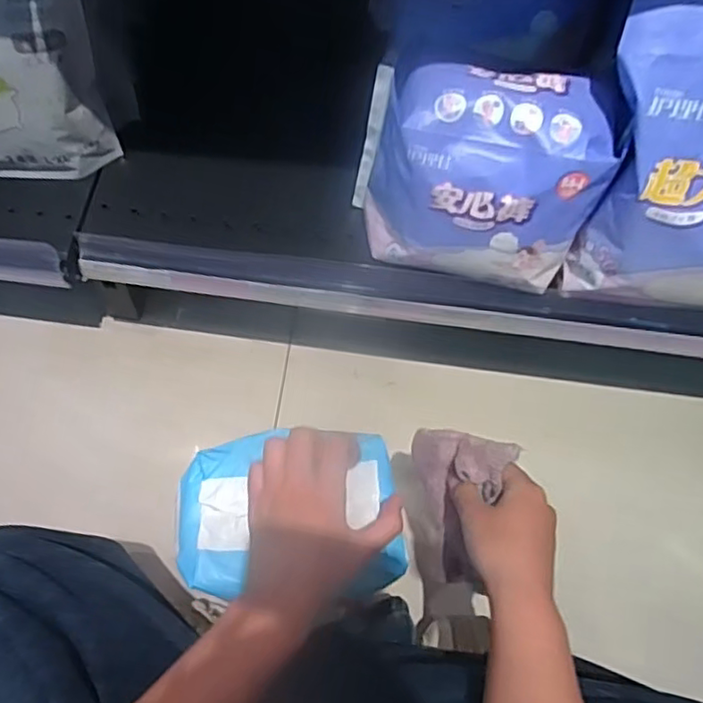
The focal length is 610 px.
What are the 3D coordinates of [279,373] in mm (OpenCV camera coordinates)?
(-89, 29, 717)

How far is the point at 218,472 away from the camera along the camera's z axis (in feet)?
1.610

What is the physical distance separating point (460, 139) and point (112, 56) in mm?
353

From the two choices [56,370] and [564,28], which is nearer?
[564,28]

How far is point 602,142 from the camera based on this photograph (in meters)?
0.482

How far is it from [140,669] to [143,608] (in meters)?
0.041

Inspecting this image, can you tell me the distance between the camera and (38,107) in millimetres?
536

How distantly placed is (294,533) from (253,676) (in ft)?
0.306

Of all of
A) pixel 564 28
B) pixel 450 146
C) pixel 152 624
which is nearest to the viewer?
pixel 152 624

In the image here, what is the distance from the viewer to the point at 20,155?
57.4 centimetres

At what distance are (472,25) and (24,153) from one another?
42.6 centimetres

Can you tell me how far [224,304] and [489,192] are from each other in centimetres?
36.9

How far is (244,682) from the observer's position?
1.118ft

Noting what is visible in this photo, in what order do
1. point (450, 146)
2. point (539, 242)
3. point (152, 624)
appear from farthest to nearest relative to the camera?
point (539, 242)
point (450, 146)
point (152, 624)

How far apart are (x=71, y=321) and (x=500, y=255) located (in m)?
0.493

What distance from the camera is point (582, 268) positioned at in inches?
22.10

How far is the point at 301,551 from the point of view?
0.389 m

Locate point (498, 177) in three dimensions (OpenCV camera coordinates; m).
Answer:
(0.099, -0.120, 0.480)

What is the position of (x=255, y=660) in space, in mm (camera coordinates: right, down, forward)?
(-59, 189, 348)

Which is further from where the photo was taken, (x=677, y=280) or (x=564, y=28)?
(x=564, y=28)

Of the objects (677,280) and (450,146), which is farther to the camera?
(677,280)

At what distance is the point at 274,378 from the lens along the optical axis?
0.715 metres

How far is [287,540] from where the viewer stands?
1.293 ft
